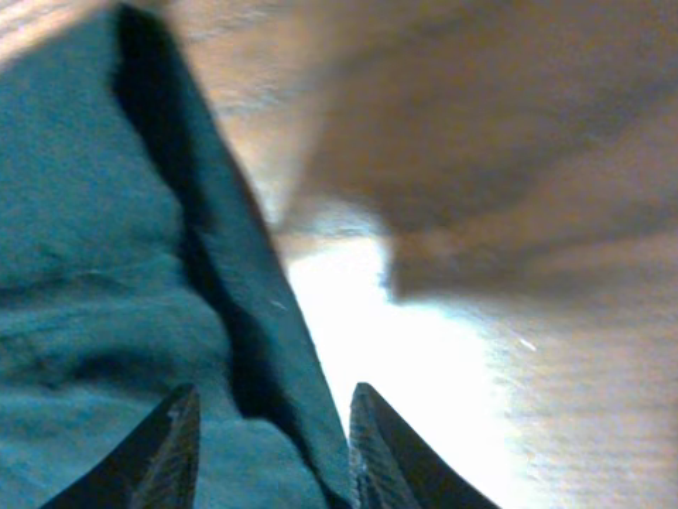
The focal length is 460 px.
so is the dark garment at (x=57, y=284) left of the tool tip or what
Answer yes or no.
Yes
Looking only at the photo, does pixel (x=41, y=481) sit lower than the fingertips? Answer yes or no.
Yes
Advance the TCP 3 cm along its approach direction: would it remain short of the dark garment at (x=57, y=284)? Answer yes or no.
Yes
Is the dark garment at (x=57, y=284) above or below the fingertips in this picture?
Above
